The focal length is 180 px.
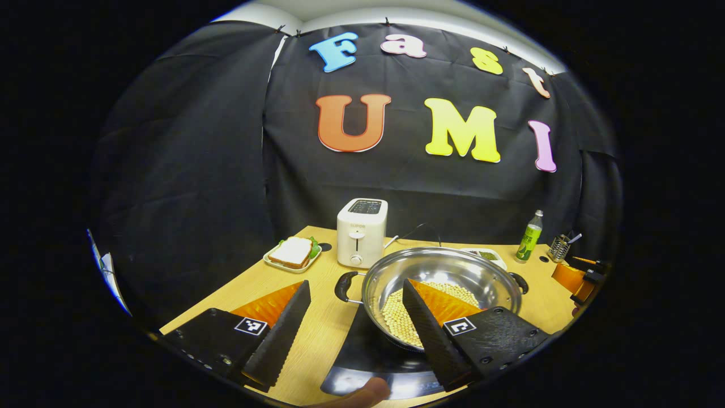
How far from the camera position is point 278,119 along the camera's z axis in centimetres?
64.7

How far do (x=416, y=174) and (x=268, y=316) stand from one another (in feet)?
2.223

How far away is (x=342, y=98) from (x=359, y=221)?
590 mm

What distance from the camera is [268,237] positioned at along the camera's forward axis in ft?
2.338

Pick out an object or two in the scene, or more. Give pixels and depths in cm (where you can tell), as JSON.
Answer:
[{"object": "sandwich", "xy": [293, 254], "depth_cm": 42.4}, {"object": "steel pot", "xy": [436, 266], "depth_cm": 34.0}, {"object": "black induction cooktop", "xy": [369, 362]}, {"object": "white toaster", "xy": [361, 233], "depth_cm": 41.0}]

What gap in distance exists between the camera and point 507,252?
1.596 ft

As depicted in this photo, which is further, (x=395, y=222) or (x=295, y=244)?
(x=395, y=222)

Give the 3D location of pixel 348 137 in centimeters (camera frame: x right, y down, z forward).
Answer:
(-5.0, -30.9, 66.0)

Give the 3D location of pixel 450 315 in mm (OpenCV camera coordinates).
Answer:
(51, 71, 77)

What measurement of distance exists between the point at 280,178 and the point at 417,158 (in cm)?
56.3

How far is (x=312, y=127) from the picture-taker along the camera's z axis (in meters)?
0.654

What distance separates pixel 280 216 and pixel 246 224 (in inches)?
6.40

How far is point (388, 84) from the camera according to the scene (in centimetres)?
59.2

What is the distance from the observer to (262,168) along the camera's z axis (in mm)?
661

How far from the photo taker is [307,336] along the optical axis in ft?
0.700

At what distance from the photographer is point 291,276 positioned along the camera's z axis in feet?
1.247

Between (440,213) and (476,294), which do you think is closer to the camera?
(476,294)

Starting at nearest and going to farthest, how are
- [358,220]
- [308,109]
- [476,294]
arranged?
[476,294], [358,220], [308,109]
